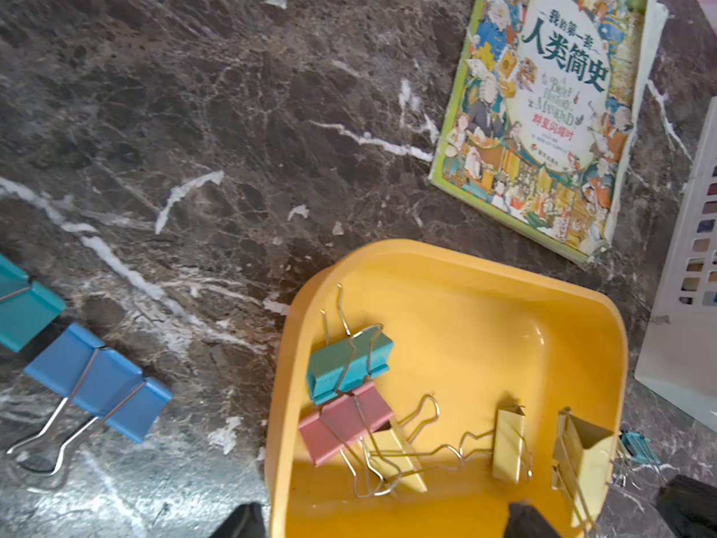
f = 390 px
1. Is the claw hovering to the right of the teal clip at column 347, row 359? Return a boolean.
true
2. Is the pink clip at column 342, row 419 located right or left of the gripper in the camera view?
left
